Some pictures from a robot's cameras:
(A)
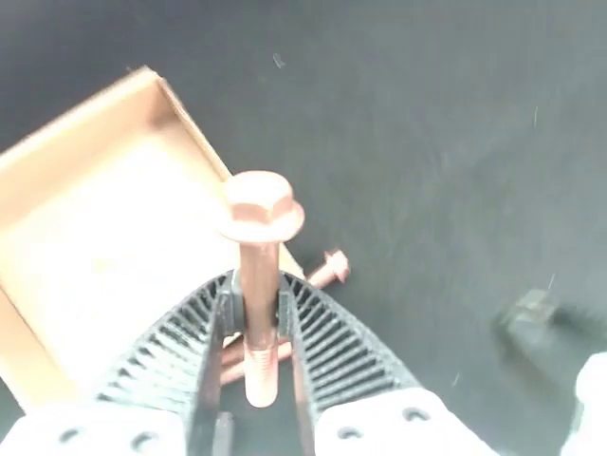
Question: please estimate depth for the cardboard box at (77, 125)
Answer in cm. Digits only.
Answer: 23.4

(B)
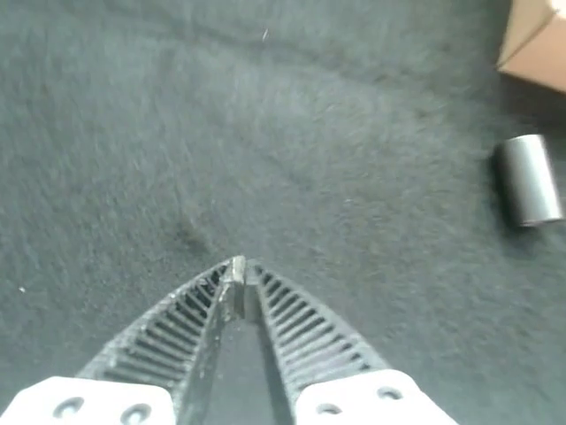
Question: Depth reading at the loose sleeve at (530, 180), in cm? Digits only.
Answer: 15.2

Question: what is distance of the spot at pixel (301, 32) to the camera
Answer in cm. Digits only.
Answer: 17.3

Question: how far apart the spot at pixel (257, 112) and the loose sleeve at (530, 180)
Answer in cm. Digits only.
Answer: 10.8

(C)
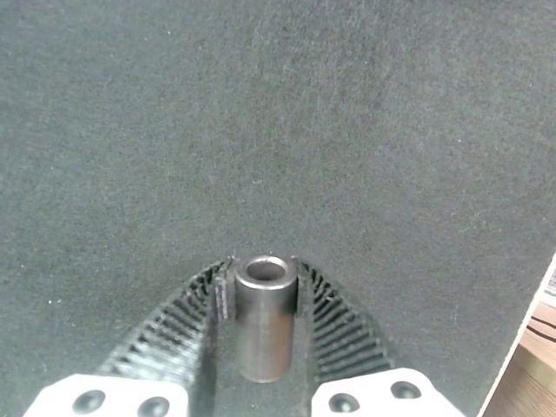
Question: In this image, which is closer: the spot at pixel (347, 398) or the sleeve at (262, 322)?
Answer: spot at pixel (347, 398)

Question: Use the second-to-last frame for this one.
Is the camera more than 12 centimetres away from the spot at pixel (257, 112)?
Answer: Yes

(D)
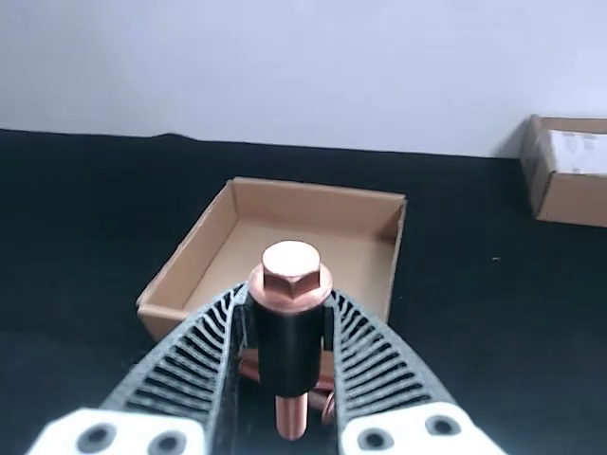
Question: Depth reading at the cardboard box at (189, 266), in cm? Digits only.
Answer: 34.4

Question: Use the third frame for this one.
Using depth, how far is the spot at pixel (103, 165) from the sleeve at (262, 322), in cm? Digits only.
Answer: 10.1

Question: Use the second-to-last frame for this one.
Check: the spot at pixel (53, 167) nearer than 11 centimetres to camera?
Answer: No

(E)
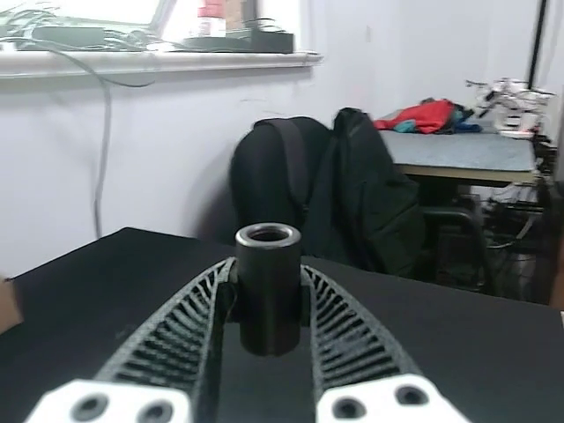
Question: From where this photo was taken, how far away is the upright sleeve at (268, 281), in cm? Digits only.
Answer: 11.9

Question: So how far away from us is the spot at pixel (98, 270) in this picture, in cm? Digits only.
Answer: 51.5

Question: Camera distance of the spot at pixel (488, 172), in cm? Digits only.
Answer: 118.9

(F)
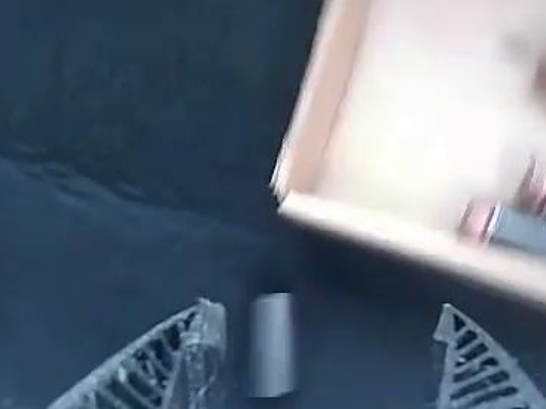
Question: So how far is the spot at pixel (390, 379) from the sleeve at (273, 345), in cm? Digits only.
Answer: 4.6

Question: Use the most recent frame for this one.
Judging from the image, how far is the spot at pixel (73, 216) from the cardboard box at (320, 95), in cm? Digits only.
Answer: 12.2

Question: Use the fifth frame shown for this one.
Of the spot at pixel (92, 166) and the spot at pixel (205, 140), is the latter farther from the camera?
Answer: Yes

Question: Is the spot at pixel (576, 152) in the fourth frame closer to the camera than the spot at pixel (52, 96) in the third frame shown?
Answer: No

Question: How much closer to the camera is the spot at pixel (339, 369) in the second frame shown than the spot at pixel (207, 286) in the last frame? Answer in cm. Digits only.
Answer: 19.0

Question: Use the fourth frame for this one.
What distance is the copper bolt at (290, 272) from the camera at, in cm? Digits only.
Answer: 11.4

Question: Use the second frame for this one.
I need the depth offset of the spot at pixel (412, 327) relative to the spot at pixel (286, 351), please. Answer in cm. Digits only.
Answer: 6.1

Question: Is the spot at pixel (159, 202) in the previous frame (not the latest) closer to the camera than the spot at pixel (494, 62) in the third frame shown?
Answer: No

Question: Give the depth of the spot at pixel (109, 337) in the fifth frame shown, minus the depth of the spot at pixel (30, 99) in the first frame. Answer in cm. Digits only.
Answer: 10.3

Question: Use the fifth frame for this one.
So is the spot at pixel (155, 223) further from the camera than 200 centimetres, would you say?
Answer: No

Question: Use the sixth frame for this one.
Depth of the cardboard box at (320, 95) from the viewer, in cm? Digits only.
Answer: 24.2

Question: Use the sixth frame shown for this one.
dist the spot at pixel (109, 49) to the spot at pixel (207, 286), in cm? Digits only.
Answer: 11.7

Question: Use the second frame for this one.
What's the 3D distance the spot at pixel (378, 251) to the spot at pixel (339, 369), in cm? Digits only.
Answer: 7.9

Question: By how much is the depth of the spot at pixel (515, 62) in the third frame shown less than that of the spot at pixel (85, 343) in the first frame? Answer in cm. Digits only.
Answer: 9.3

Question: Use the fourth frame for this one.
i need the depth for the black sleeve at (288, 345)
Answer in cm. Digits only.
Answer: 12.1

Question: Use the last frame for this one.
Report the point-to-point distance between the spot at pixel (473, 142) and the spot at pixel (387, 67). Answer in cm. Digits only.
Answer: 4.5

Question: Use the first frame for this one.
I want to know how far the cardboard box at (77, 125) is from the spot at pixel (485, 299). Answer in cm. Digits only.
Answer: 25.9

